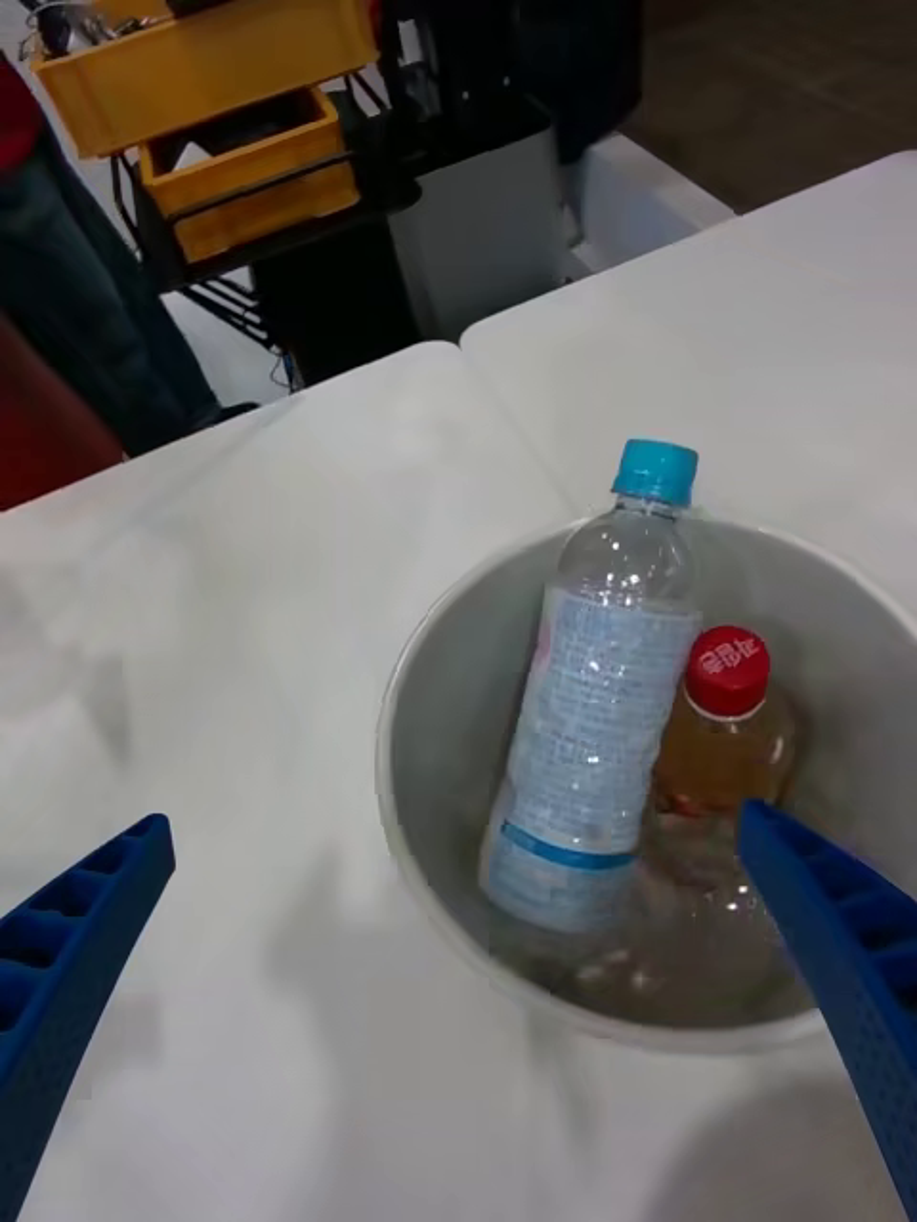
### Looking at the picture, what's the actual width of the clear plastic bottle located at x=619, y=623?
5.8 centimetres

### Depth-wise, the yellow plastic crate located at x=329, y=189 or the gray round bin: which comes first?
The gray round bin

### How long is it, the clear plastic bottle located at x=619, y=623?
19.1 centimetres

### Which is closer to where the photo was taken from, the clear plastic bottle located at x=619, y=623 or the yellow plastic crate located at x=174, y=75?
The clear plastic bottle

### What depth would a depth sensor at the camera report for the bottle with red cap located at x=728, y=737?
31.2 centimetres

